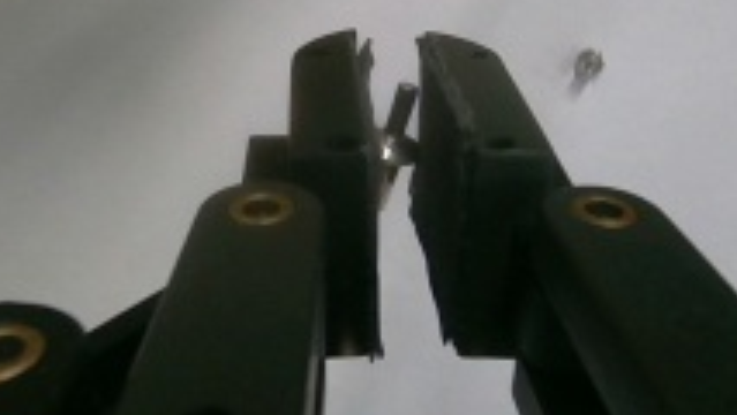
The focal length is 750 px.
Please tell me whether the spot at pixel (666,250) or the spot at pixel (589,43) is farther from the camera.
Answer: the spot at pixel (589,43)
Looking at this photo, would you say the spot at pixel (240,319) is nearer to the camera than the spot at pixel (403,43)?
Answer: yes
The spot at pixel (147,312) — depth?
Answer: roughly 7.7 centimeters
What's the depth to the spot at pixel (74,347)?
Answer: roughly 6.5 centimeters
